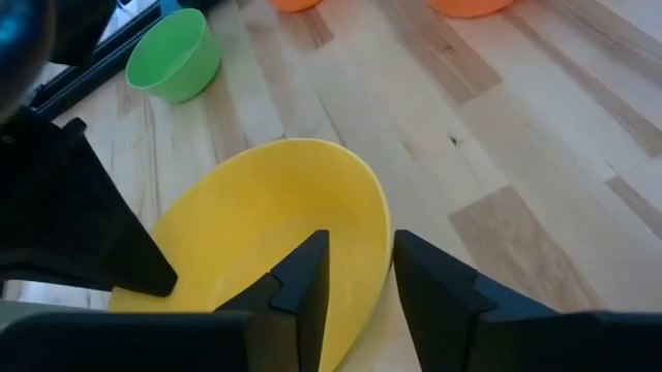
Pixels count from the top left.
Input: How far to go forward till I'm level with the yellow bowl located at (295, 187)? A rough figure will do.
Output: Roughly 5 cm.
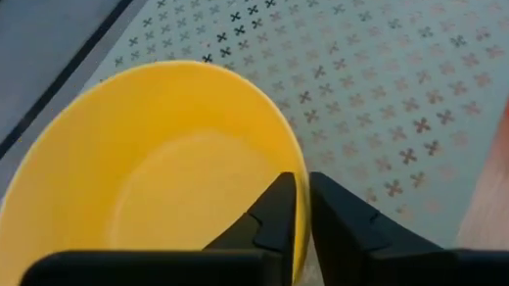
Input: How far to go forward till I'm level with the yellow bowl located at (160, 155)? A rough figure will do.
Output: Roughly 5 cm.
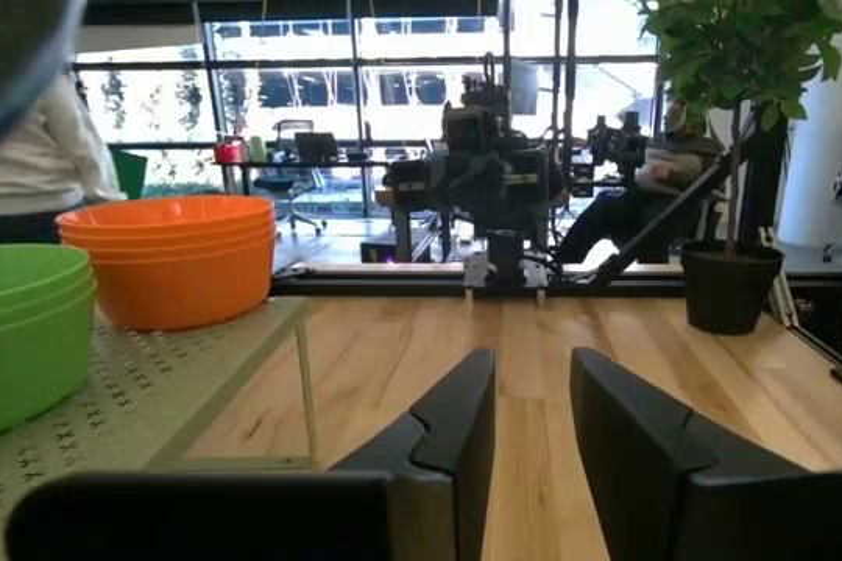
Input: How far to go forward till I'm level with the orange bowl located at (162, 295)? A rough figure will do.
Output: Roughly 17 cm.
